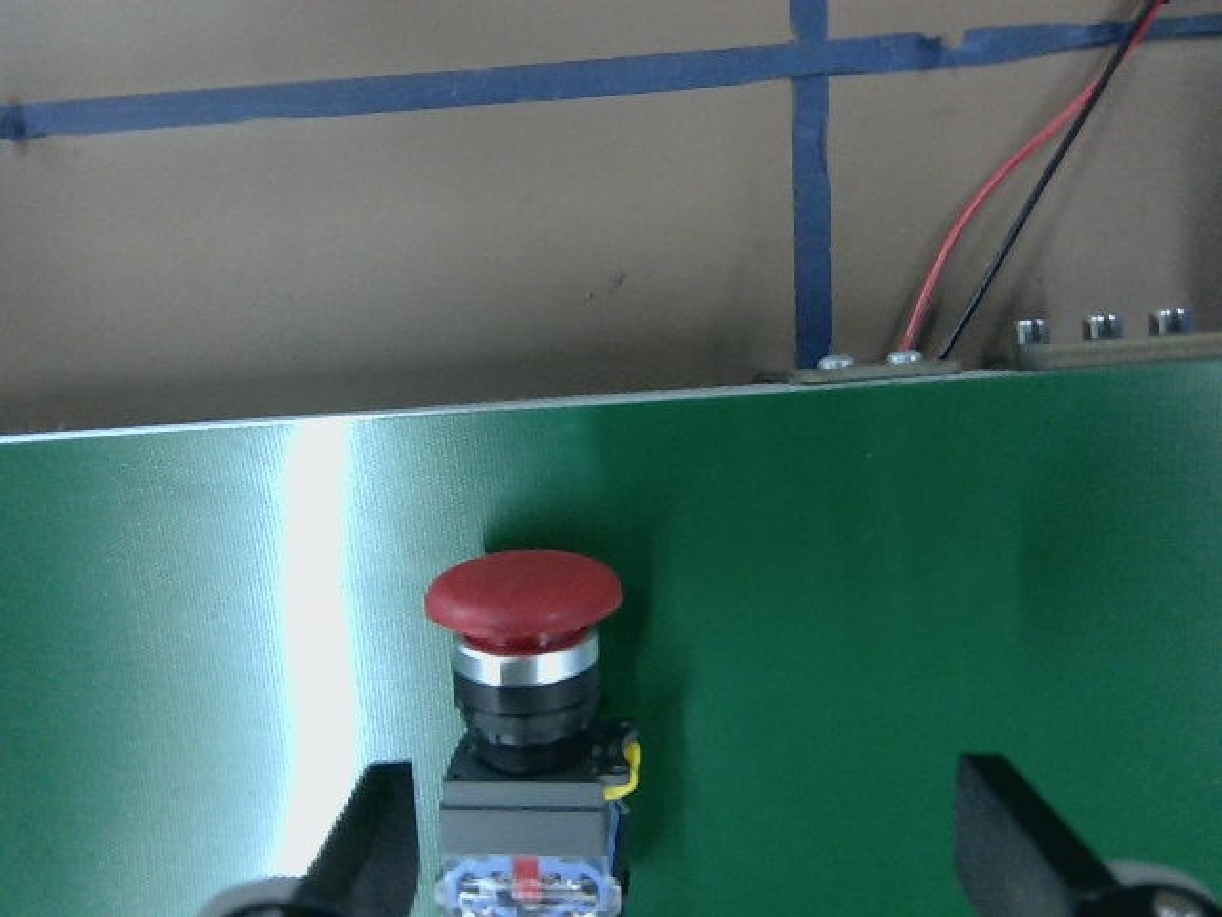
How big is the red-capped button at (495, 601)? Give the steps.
Physical size ≈ 4.0 cm
Opposite edges: (424, 601), (621, 601)
Size in the image = 621 − 424 = 197 px
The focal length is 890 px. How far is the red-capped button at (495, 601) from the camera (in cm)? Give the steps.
Depth = focal length × physical size ÷ size in the image = 890 × 4.0 ÷ 197 = 18.1 cm
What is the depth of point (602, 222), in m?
0.258
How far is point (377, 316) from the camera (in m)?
0.266
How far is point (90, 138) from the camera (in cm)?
26.8
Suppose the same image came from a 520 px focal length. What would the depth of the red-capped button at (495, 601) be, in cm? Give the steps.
Depth = focal length × physical size ÷ size in the image = 520 × 4.0 ÷ 197 = 10.6 cm
